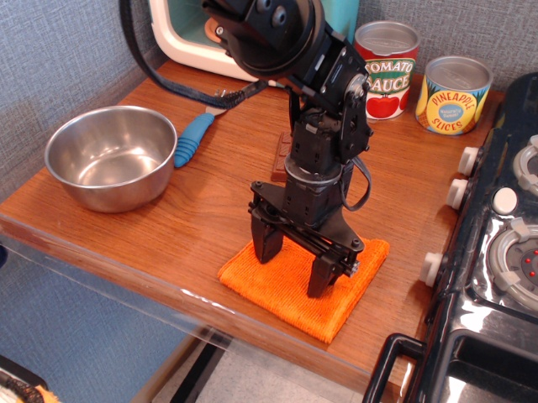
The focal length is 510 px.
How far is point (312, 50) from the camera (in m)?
0.23
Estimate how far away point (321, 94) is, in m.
0.28
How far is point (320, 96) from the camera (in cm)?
27.7
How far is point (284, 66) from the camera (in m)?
0.24
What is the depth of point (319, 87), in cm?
27.6
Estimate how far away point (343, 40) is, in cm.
26.8
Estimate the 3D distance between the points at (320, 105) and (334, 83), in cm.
1.4
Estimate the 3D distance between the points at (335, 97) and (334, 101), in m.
0.002
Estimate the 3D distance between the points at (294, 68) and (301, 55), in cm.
0.6
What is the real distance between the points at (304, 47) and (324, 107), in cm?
5.3
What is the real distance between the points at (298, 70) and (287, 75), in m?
0.005
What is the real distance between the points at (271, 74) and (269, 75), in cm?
0.1
